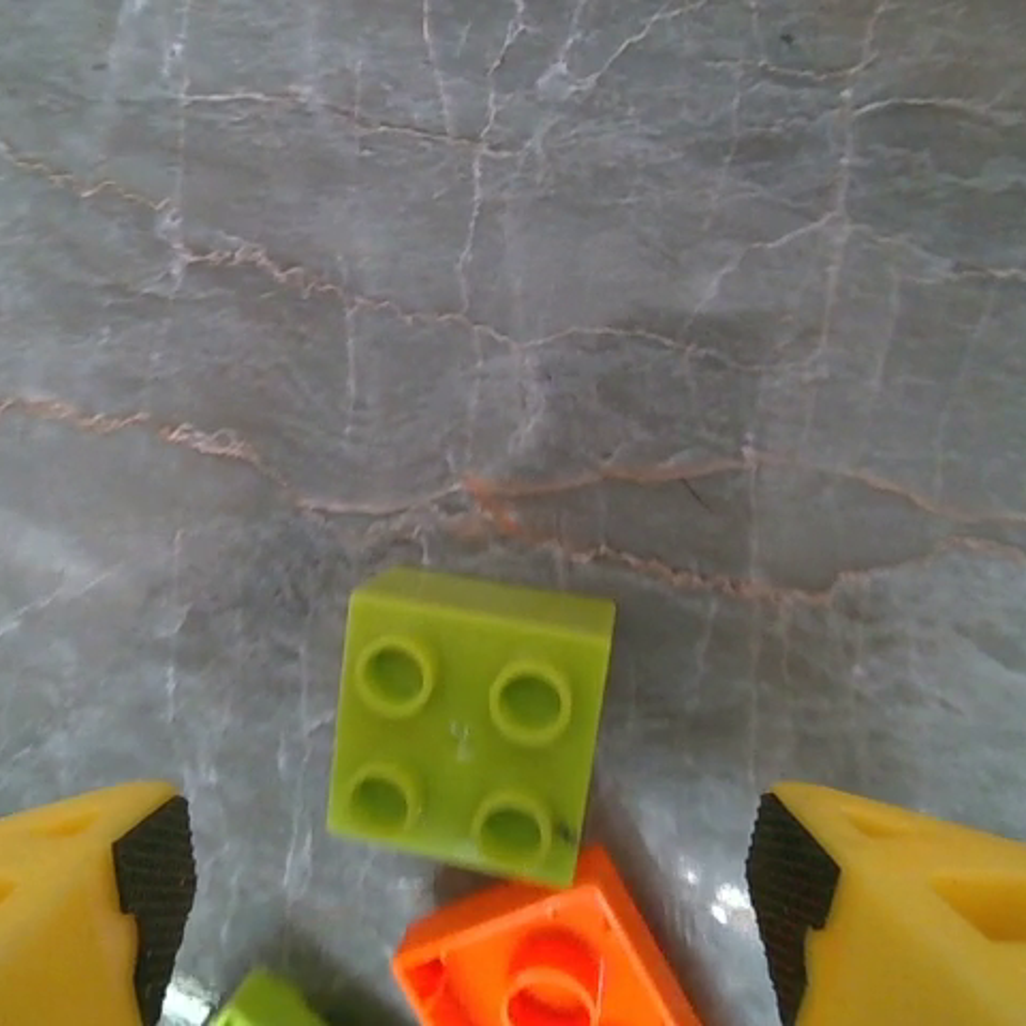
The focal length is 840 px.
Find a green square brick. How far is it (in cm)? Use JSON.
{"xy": [473, 678], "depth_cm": 9.8}
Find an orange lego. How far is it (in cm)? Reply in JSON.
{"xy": [522, 952], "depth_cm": 11.4}
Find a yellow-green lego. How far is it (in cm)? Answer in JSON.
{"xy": [270, 988], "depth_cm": 12.5}
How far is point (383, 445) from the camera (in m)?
0.118
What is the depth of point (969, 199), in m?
0.099
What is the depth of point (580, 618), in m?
0.103
